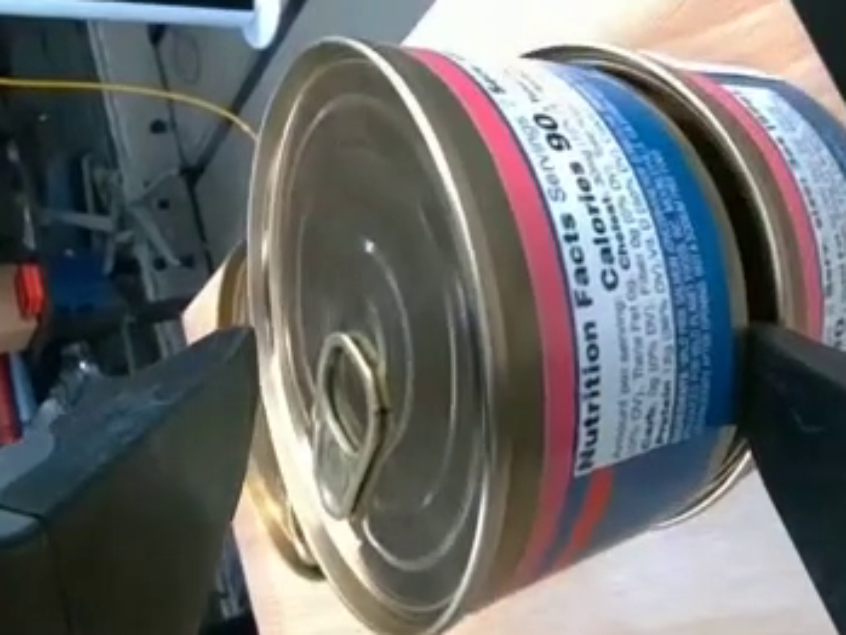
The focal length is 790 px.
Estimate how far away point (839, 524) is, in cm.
8.3
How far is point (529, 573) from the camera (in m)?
0.099
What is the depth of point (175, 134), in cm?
332.7
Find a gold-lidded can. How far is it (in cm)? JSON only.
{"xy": [500, 296], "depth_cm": 8.7}
